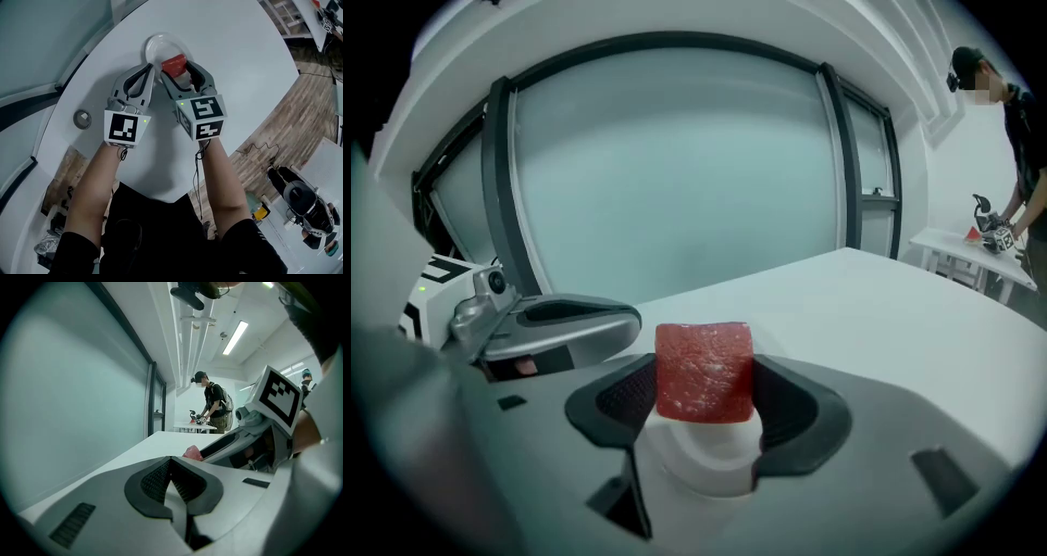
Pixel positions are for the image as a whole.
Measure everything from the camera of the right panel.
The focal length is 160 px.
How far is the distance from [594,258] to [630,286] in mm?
189

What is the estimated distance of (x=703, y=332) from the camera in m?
0.105

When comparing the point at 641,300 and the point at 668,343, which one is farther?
the point at 641,300

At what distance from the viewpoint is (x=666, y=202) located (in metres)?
0.578

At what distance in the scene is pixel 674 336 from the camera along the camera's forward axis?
0.348ft

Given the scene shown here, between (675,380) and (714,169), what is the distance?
26.73 inches

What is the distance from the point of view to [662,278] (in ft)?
2.218

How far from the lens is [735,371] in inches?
3.91

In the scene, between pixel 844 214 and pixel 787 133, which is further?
pixel 844 214

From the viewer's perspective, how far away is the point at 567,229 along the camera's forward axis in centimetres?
52.0

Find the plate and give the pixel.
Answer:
[701,456]

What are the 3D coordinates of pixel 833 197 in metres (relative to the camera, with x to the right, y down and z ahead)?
(0.772, -0.445, 0.744)

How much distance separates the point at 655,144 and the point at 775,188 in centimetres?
53.2

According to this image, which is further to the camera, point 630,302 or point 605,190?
point 630,302

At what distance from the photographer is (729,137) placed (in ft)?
1.771

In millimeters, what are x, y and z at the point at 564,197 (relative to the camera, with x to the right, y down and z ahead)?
(-515, -288, 476)

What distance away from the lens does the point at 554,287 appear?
57.7cm

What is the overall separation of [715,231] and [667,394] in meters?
0.625
